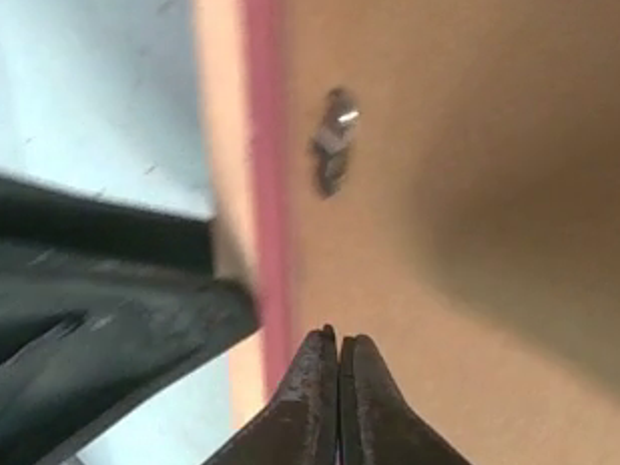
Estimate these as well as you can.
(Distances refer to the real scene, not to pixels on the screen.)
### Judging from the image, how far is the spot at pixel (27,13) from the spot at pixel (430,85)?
about 18.6 cm

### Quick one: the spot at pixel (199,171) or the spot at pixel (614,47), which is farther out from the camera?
the spot at pixel (199,171)

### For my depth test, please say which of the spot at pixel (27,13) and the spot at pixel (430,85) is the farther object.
the spot at pixel (27,13)

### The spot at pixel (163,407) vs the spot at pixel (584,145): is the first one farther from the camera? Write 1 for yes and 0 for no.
1

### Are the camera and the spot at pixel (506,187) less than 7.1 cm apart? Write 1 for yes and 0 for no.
0

